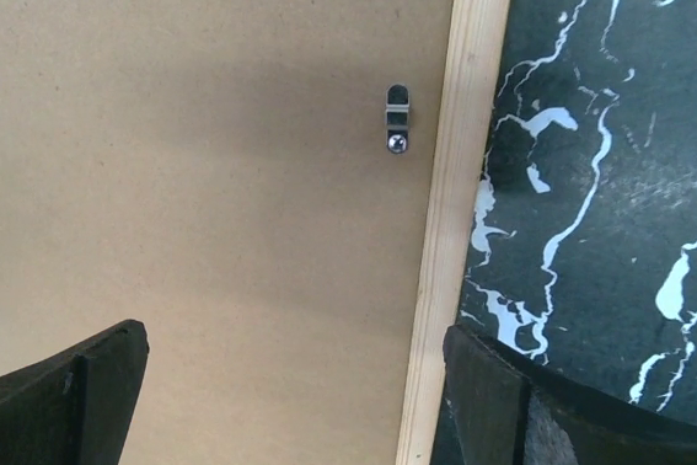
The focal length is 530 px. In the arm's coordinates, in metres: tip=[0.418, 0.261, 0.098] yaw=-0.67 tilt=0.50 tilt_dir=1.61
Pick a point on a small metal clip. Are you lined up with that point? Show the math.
Small metal clip: pixel (397, 96)
Going straight down, the gripper lands at: (361, 229)
Gap right in the image ≈ 0.012 m
Gap up in the image ≈ 0.051 m
Image right, in the arm's axes = (cos(yaw), sin(yaw)) = (cos(-0.67), sin(-0.67)) = (0.784, -0.621)
Image up, in the arm's axes = (-sin(yaw), cos(yaw)) = (0.621, 0.784)
Move = gap right × image right + gap up × image up = 0.012 × (0.784, -0.621) + 0.051 × (0.621, 0.784) = (0.041, 0.033) m
Target = tip + move = (0.418, 0.261) + (0.041, 0.033) = (0.459, 0.294) m
Distance to move = √(0.041² + 0.033²) = 0.053 m
Lined up (within 0.02 m)? 0.053 ≥ 0.02, so no
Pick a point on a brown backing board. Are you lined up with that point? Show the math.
Brown backing board: pixel (103, 129)
Going straight down, the gripper lands at: (361, 229)
Gap right in the image ≈ -0.115 m
Gap up in the image ≈ 0.030 m
Image right, in the arm's axes = (cos(yaw), sin(yaw)) = (cos(-0.67), sin(-0.67)) = (0.784, -0.621)
Image up, in the arm's axes = (-sin(yaw), cos(yaw)) = (0.621, 0.784)
Move = gap right × image right + gap up × image up = -0.115 × (0.784, -0.621) + 0.030 × (0.621, 0.784) = (-0.072, 0.095) m
Target = tip + move = (0.418, 0.261) + (-0.072, 0.095) = (0.346, 0.356) m
Distance to move = √((-0.072)² + 0.095²) = 0.119 m
Lined up (within 0.02 m)? 0.119 ≥ 0.02, so no
